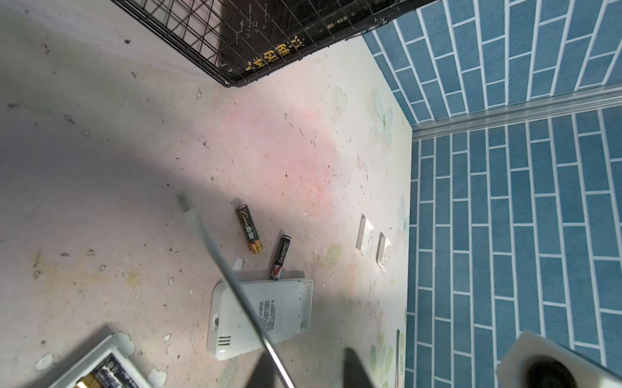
Query: Depth of the white casing seen at (x=265, y=312) from the viewer? Tell me briefly.
Result: Around 23.9cm.
Query: what is distance between the gold-ended battery seen at (x=249, y=229) and the white casing seen at (x=265, y=312)
Tell me briefly.
Result: ~7.1cm
Query: Depth-wise, pixel (x=418, y=235) or pixel (x=250, y=345): which comes first? Tell me briefly.
Result: Looks like pixel (x=250, y=345).
Query: camera-to-pixel (x=458, y=227) minus camera-to-pixel (x=133, y=310)? Tell me briefly.
Result: Roughly 53.3cm farther from the camera.
Query: Could you figure out which of the red-ended battery seen at (x=280, y=256) and pixel (x=504, y=37) is farther away? Tell me briefly.
Result: pixel (x=504, y=37)
Query: Along the viewing direction, how far away is the gold-ended battery seen at (x=249, y=229)? Tell me briefly.
Result: I'd estimate 24.3cm.
Query: What is the depth value of pixel (x=152, y=113)? Tell me briefly.
Result: Roughly 18.7cm from the viewpoint.
